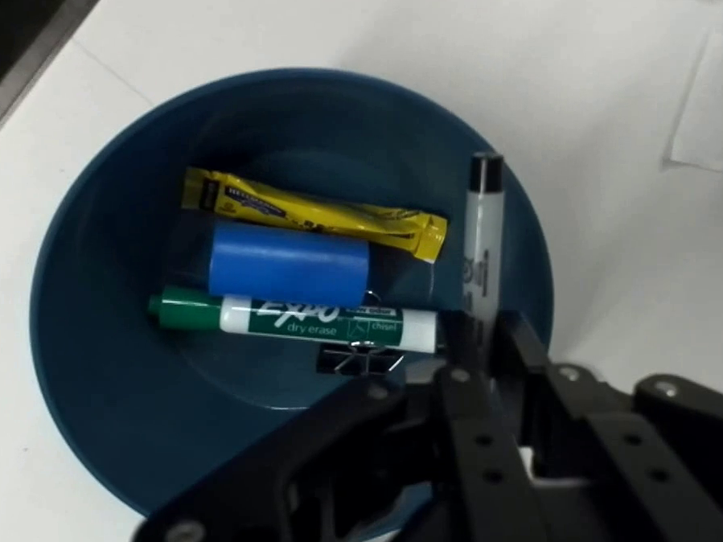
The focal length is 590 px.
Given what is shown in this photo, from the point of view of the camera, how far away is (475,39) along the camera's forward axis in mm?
243

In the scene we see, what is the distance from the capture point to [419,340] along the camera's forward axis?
0.248m

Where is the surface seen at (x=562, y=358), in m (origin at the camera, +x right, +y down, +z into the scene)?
(0.101, 0.044, 0.294)

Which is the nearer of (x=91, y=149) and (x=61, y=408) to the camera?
(x=61, y=408)

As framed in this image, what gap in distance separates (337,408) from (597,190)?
203mm

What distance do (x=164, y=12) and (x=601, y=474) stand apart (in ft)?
0.707

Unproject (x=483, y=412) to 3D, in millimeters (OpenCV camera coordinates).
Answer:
(22, 26, 107)

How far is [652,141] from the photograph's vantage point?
26.7cm

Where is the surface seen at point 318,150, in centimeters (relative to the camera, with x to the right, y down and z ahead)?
(-1.7, -4.8, 23.8)

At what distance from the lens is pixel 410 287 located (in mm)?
262

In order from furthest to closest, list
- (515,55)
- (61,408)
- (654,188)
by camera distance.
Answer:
(654,188) > (515,55) > (61,408)

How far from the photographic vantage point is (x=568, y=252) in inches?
10.89

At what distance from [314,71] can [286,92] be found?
1.8 centimetres

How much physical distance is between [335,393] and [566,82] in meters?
0.194

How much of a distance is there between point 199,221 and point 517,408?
0.152m

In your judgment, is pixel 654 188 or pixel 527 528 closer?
pixel 527 528

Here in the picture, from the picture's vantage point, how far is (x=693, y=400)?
11.4 cm

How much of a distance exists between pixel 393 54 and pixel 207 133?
0.282ft

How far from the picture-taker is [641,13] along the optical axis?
249 mm

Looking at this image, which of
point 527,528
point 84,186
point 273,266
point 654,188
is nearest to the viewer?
point 527,528

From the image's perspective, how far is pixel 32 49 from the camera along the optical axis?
1.030 metres

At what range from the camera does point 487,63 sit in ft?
0.807

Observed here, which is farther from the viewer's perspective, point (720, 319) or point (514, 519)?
point (720, 319)
